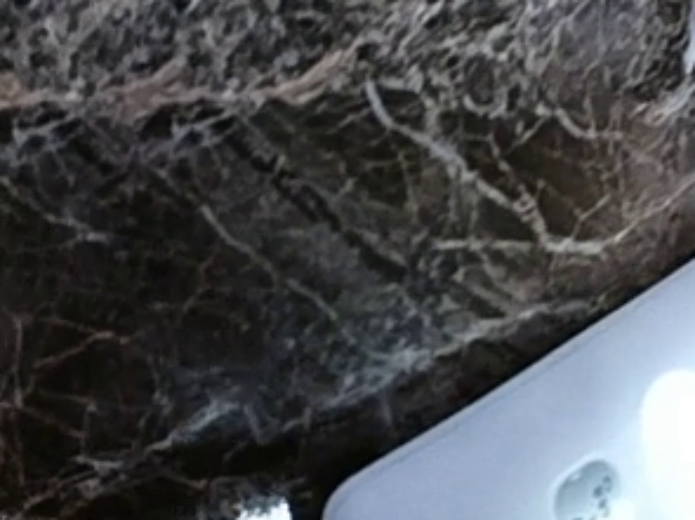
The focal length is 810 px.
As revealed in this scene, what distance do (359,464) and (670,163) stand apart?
7.7cm

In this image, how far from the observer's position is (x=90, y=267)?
0.096 metres

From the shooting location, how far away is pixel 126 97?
94 mm

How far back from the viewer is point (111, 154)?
3.74 inches

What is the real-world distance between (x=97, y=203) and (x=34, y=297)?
0.014 m

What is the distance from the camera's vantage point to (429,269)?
118mm

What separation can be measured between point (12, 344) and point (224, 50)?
45 millimetres

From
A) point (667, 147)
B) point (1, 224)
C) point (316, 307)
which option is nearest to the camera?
point (1, 224)

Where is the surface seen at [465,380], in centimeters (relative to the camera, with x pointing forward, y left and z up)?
(12.4, -1.8, -1.9)

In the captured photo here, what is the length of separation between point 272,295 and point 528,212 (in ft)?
0.144

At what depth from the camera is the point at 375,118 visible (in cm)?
11.0

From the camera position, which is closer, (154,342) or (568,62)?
(154,342)

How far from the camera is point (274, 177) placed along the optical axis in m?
0.105

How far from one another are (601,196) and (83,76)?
8.5 cm

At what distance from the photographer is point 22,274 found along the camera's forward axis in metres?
0.092

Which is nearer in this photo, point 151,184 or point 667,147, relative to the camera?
point 151,184

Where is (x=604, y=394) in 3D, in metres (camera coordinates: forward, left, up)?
(0.117, -0.039, -0.020)

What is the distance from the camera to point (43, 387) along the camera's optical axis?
96 mm

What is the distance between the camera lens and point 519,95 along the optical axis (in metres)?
0.120

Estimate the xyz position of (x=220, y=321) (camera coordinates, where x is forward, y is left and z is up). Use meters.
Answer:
(0.105, 0.017, -0.008)

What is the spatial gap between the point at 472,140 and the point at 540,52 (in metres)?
0.019

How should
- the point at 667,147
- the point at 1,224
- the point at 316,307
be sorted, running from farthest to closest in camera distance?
the point at 667,147
the point at 316,307
the point at 1,224
